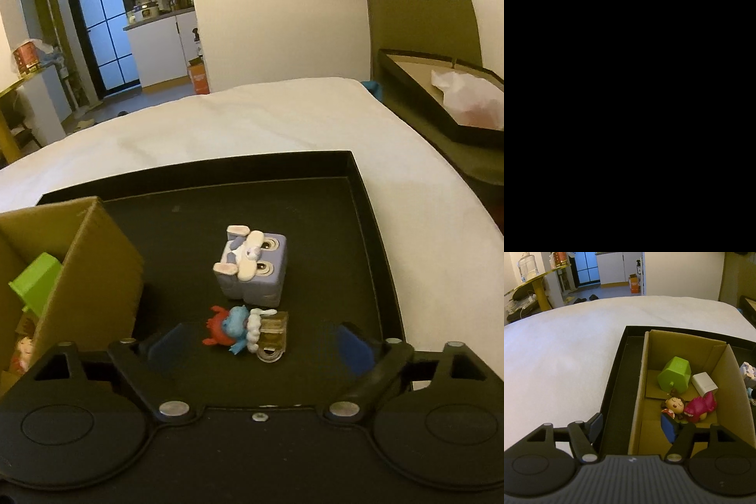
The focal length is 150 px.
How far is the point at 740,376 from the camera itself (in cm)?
16.8

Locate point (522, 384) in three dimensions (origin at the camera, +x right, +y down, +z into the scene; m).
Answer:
(-0.310, 0.017, 0.328)

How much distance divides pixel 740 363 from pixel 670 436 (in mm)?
348

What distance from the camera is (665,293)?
1434mm

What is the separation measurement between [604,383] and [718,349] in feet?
0.78

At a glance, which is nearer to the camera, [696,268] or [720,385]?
[720,385]

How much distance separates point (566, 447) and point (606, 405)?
0.11 meters

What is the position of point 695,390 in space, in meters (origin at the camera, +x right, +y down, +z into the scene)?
(0.128, 0.023, 0.259)

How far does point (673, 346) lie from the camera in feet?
0.81

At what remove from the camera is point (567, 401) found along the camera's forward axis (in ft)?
0.92

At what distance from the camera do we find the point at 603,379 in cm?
31.0

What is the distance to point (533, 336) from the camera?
503 millimetres

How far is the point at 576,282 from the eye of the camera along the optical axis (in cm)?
269.7

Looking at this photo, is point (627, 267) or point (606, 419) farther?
point (627, 267)

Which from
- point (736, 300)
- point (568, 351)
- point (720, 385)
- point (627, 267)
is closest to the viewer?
point (720, 385)

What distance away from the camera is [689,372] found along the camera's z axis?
25.0 cm

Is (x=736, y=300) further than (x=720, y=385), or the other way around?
(x=736, y=300)

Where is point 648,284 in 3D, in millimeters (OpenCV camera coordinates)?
(198, -1055, 1368)

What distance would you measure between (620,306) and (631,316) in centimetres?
12.5

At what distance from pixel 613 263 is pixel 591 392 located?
2.79 m

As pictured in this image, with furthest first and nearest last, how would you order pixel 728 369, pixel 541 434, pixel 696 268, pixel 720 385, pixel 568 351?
pixel 696 268
pixel 568 351
pixel 720 385
pixel 728 369
pixel 541 434

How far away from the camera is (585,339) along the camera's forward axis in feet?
1.38

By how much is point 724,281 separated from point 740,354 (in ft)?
5.13
